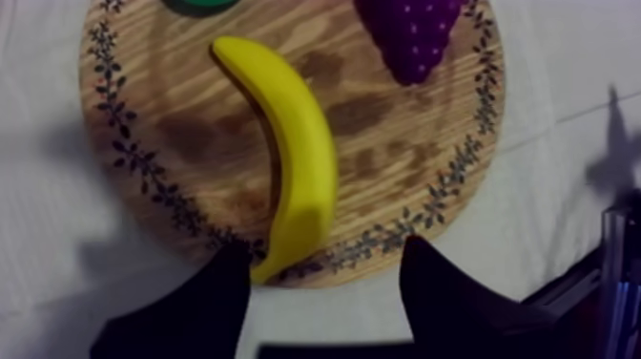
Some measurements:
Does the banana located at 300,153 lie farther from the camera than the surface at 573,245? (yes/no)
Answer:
No.
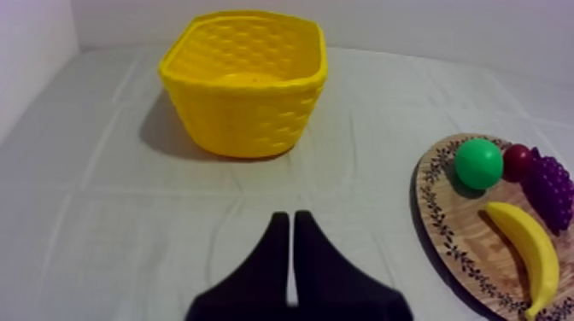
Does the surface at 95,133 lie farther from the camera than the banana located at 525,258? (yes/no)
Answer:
Yes.
